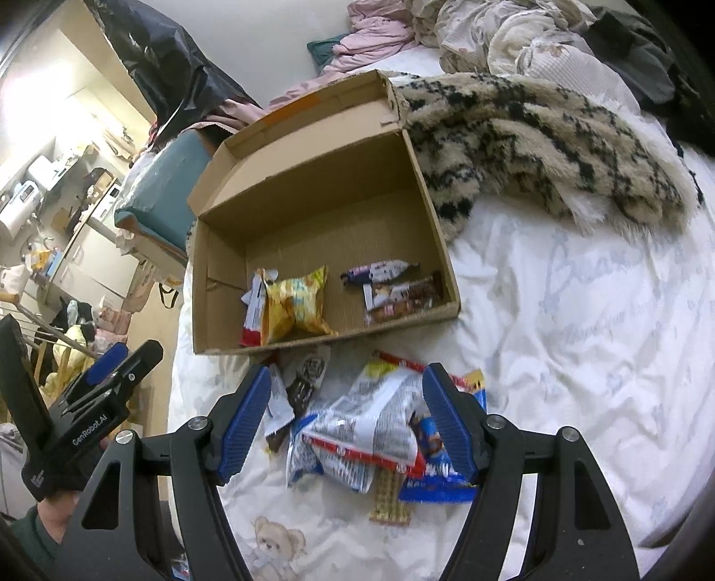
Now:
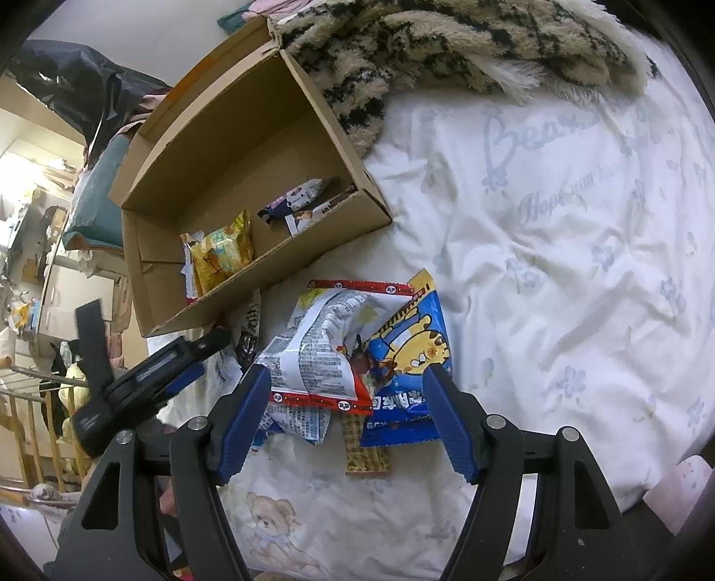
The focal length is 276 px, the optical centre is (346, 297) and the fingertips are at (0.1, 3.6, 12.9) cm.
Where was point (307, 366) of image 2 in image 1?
[381, 433]
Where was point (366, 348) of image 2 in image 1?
[417, 422]
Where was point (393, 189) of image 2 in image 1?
[464, 288]
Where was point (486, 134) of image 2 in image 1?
[551, 259]
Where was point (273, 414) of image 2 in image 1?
[324, 460]
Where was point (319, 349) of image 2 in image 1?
[396, 422]
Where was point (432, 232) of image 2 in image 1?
[490, 336]
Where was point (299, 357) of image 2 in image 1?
[376, 425]
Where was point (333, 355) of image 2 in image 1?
[406, 429]
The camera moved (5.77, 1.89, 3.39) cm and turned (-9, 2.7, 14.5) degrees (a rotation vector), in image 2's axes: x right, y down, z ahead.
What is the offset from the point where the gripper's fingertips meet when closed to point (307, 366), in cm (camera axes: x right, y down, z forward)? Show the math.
Same point in image 1: (381, 433)
Lens distortion: too large to triangulate
Depth ≈ 15.4 cm
Right of the camera ≈ -2.3 cm
Down from the camera ≈ 4.0 cm
Offset = (right, down, depth) − fingertips = (-2.3, 4.0, 15.4) − (0.1, 3.6, 12.9) = (-2.4, 0.4, 2.5) cm
Is that point where the fingertips would close? no
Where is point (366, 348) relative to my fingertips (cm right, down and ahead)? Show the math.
Same point in image 1: (417, 422)
Lens distortion: too large to triangulate
Depth ≈ 19.6 cm
Right of the camera = (x − centre x) × depth / focal length = (366 − 346) × 19.6 / 276 = 1.4 cm
Down from the camera = (y − centre y) × depth / focal length = (348 − 297) × 19.6 / 276 = 3.6 cm
Offset = (right, down, depth) − fingertips = (1.4, 3.6, 19.6) − (0.1, 3.6, 12.9) = (1.3, 0.0, 6.7) cm
Is that point where the fingertips would close? no
